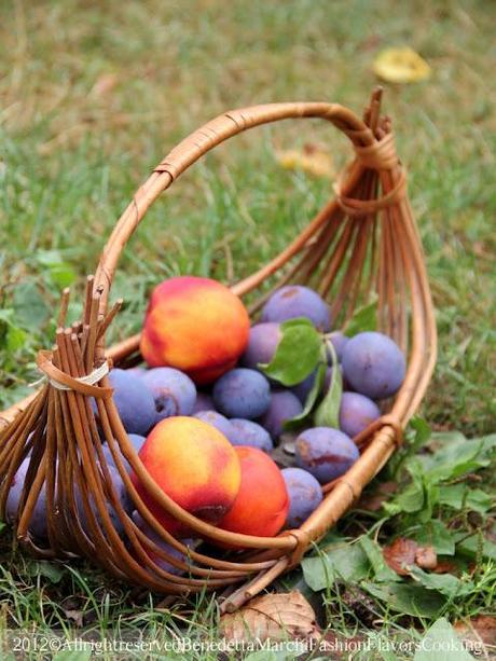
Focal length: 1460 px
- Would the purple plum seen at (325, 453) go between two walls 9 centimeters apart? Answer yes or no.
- yes
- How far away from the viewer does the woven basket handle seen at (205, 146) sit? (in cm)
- approximately 88.5 centimeters
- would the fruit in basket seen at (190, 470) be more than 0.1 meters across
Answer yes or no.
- no
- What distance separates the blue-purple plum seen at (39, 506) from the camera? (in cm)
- approximately 86.6 centimeters
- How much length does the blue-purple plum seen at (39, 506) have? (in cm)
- approximately 4.4 centimeters
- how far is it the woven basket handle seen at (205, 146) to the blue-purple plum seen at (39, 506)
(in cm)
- approximately 23.8 centimeters
